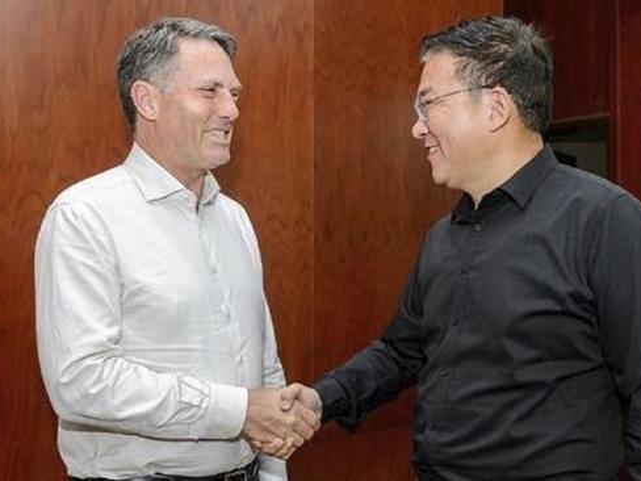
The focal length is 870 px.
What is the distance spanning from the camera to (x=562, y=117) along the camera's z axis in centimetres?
443

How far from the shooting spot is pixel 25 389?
2226 millimetres

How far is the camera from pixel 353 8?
9.76ft

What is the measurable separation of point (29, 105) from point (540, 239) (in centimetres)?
134

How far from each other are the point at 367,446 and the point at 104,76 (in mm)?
1546

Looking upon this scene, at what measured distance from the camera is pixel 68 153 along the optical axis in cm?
231

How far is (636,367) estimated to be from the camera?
4.88ft

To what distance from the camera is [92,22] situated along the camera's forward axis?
2.36 metres

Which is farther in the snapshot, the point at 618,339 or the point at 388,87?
the point at 388,87

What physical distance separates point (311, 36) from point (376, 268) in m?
0.83

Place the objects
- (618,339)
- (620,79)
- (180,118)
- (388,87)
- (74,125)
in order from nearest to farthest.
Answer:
(618,339) → (180,118) → (74,125) → (388,87) → (620,79)

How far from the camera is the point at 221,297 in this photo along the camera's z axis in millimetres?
1893

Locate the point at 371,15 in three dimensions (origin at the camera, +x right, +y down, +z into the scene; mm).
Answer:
(176, -782, 3027)

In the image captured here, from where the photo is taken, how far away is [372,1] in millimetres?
3025

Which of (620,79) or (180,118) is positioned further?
(620,79)

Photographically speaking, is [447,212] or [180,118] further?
[447,212]

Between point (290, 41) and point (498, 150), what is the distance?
1.20 meters

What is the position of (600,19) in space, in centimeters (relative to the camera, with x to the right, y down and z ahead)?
(140, -111, 431)

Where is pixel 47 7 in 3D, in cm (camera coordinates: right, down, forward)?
(-70, -60, 228)

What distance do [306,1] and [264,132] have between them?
46 cm

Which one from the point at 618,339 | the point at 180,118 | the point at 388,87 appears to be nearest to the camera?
the point at 618,339

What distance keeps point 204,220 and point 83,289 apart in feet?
1.27

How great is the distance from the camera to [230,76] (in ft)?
6.63
